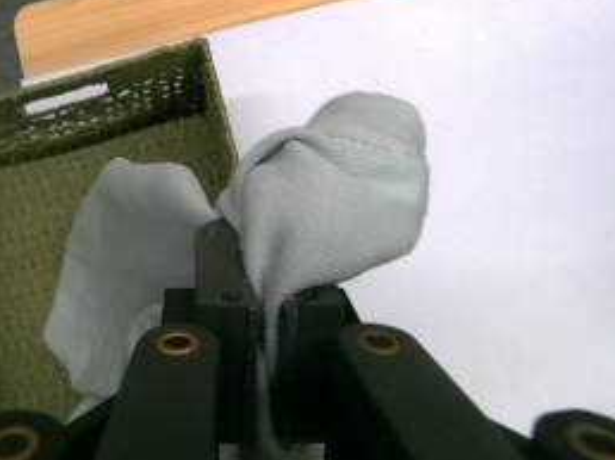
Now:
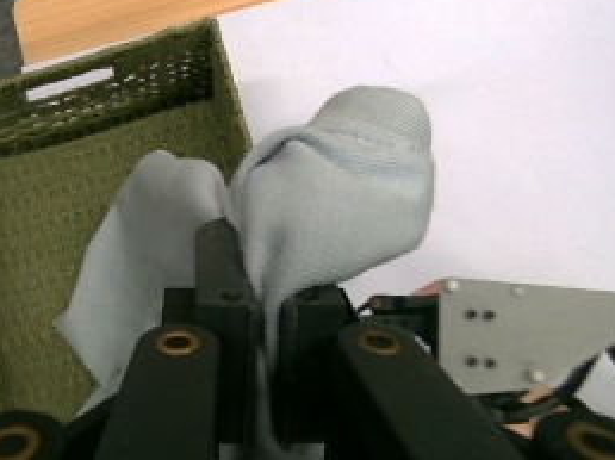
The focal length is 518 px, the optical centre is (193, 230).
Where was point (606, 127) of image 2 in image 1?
[590, 147]
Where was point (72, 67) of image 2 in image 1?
[67, 83]
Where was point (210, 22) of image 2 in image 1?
[201, 41]
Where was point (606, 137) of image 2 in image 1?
[590, 156]
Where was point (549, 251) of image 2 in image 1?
[532, 267]
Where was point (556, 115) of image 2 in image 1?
[541, 134]
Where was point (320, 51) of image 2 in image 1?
[311, 68]
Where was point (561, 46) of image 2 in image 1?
[547, 67]
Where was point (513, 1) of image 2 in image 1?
[500, 22]
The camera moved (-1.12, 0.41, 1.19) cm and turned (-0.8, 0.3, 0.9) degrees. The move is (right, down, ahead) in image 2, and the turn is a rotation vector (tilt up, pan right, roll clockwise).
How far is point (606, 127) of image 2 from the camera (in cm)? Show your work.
Match in image 1: (590, 147)
Lens distortion: small
With the camera's turn undone = (590, 147) rotated by (0.8, -0.3, -0.9) degrees = (585, 134)
Parallax in x = 585 − 606 = -21 px
Pixels from centre = 585 − 193 = 392 px
Depth = (focal length × move right − pixels from centre × move ahead) ÷ parallax = (518 × (-1.12) − 392 × 1.19) ÷ (-21) = (-580.16 − 466.48) ÷ (-21) = -1046.64 ÷ (-21) = 49.8 cm
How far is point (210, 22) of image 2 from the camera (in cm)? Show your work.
Match in image 1: (201, 41)
Lens distortion: small
With the camera's turn undone = (201, 41) rotated by (0.8, -0.3, -0.9) degrees = (195, 33)
Parallax in x = 195 − 210 = -15 px
Pixels from centre = 195 − 193 = 2 px
Depth = (focal length × move right − pixels from centre × move ahead) ÷ parallax = (518 × (-1.12) − 2 × 1.19) ÷ (-15) = (-580.16 − 2.38) ÷ (-15) = -582.54 ÷ (-15) = 38.8 cm
